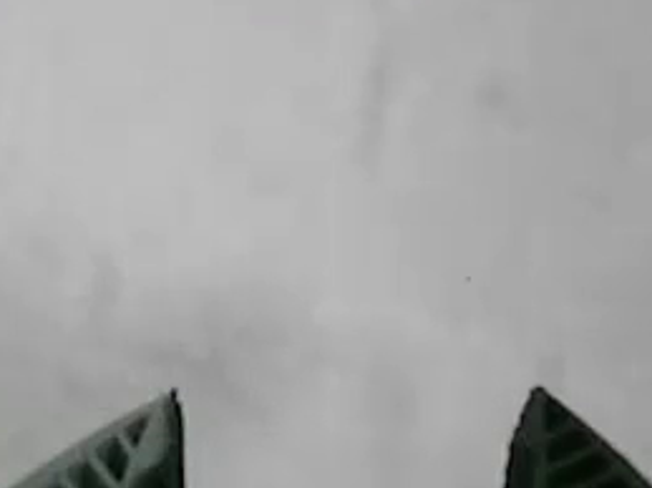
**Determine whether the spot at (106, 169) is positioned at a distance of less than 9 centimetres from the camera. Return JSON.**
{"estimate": false}

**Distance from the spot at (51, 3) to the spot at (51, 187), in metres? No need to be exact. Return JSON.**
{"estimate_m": 0.03}

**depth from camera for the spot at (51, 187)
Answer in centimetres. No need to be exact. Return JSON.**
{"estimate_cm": 17}

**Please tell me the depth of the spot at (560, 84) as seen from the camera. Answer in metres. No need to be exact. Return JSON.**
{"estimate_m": 0.17}

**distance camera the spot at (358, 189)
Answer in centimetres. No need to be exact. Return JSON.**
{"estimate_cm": 17}

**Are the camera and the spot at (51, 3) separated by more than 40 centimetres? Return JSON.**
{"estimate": false}

